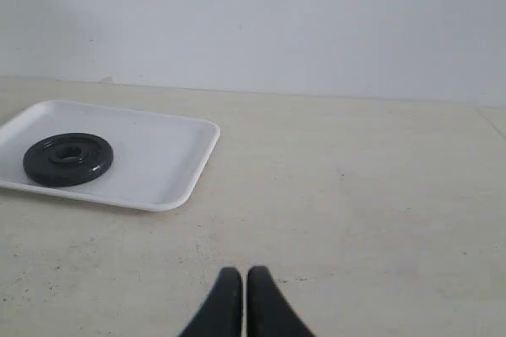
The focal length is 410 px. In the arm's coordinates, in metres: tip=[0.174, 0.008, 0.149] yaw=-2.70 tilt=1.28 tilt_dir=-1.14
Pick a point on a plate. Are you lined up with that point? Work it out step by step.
Plate: at (68, 160)
Going straight down, the gripper lands: below the picture
Offset right in the picture ≈ -0.181 m
Offset up in the picture ≈ 0.293 m
Picture right, in the arm's axes = (cos(yaw), sin(yaw)) = (cos(-2.70), sin(-2.70)) = (-0.904, -0.427)
Picture up, in the arm's axes = (-sin(yaw), cos(yaw)) = (0.427, -0.904)
Move = offset right × picture right + offset up × picture up = -0.181 × (-0.904, -0.427) + 0.293 × (0.427, -0.904) = (0.289, -0.188) m
Target = tip + move = (0.174, 0.008) + (0.289, -0.188) = (0.463, -0.180) m
Length of the move = √(0.289² + (-0.188)²) = 0.345 m
Lined up (within 0.02 m)? 0.345 ≥ 0.02, so no
